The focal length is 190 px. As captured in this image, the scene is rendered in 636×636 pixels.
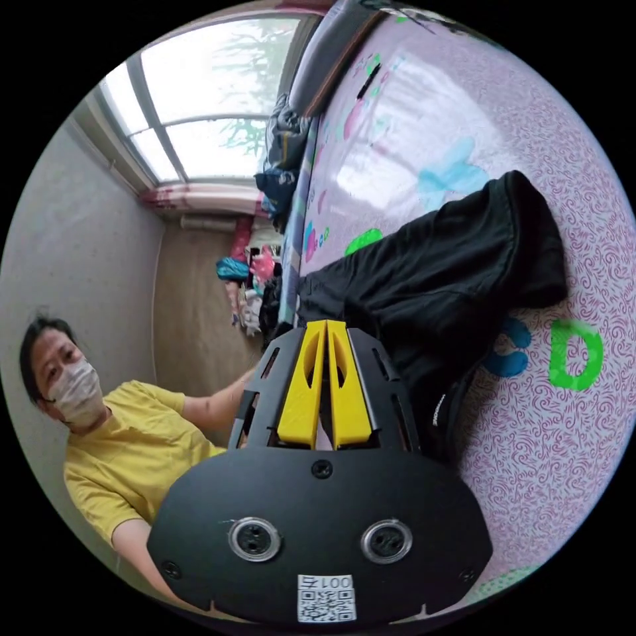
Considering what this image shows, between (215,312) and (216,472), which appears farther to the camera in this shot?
(215,312)

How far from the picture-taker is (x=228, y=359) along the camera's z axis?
2.714m

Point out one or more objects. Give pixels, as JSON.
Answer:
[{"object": "pink patterned bedcover", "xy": [563, 430]}]

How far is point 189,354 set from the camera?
2559 millimetres

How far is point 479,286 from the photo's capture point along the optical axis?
3.80 inches

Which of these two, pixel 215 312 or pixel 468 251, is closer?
pixel 468 251

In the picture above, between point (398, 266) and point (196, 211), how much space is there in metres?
3.071

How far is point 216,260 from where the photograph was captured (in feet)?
8.253

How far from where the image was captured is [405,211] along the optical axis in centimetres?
20.4

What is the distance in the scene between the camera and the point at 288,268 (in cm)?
92.3

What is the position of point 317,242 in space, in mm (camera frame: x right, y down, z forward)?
(-9, -284, 612)

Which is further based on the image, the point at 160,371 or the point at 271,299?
the point at 160,371

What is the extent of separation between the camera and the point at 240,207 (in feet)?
6.375

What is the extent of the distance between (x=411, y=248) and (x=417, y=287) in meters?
0.057

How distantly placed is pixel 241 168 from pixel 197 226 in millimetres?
1161

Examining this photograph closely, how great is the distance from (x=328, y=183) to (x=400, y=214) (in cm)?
46.4

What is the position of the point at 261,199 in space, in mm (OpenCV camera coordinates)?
(-700, -1483, 1867)

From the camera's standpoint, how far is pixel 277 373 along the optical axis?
0.081 metres
